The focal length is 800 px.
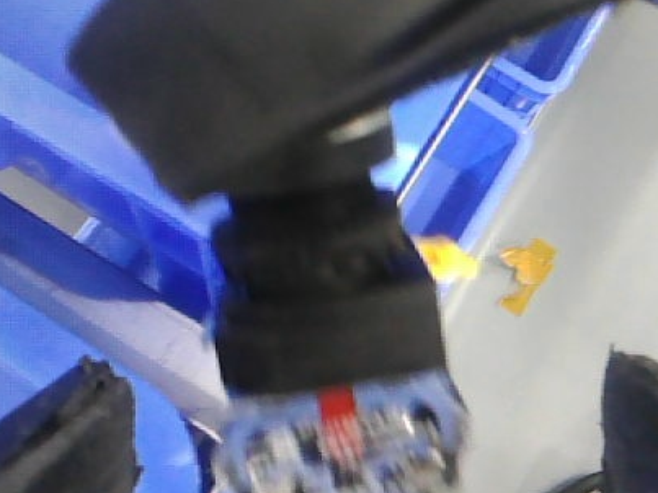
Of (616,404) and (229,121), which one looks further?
(229,121)

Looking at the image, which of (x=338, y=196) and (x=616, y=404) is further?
(x=338, y=196)

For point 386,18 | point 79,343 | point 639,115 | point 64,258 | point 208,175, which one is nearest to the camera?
point 386,18

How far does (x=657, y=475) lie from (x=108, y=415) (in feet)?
0.23

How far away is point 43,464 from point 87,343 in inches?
5.80

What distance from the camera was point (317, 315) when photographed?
154 millimetres

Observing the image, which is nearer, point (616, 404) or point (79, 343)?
point (616, 404)

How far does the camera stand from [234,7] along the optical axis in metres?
0.13

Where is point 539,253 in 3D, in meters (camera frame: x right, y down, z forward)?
(0.316, 0.011, 1.195)

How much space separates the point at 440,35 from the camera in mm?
130

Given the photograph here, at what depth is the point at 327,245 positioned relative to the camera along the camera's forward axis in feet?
0.51

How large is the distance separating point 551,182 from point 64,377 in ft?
3.93

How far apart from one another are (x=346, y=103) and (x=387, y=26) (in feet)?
0.05

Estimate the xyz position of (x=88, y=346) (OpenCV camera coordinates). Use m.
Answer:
(-0.067, 0.028, 0.230)

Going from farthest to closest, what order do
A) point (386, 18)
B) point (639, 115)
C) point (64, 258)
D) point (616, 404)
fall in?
point (639, 115), point (64, 258), point (386, 18), point (616, 404)

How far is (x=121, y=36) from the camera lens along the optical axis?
14.5 centimetres

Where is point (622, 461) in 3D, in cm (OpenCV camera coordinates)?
(3.9, 2.9, 10.8)

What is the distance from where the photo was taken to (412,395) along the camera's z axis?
0.513ft

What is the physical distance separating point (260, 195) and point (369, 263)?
2.5 centimetres

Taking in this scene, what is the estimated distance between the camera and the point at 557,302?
46.00 inches

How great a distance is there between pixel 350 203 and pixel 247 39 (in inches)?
1.53

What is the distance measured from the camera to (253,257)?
0.513 feet

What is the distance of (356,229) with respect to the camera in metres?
0.15
